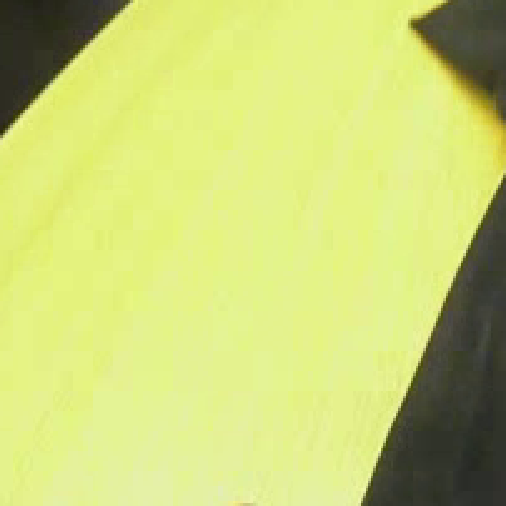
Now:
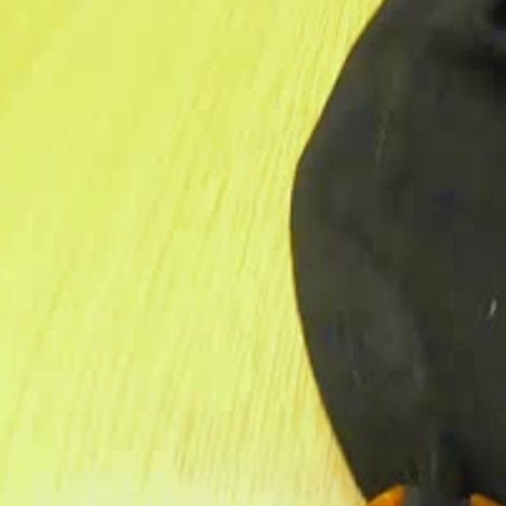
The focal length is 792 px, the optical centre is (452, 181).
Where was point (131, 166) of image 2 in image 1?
[243, 396]
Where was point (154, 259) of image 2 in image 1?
[261, 489]
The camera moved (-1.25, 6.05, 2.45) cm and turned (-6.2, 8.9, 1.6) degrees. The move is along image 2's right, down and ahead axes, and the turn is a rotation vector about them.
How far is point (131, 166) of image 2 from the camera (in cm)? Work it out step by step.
Same point in image 1: (243, 396)
Lens distortion: too large to triangulate
Depth ≈ 21.2 cm
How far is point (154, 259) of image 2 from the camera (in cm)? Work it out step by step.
Same point in image 1: (261, 489)
Lens distortion: too large to triangulate
Depth ≈ 18.9 cm
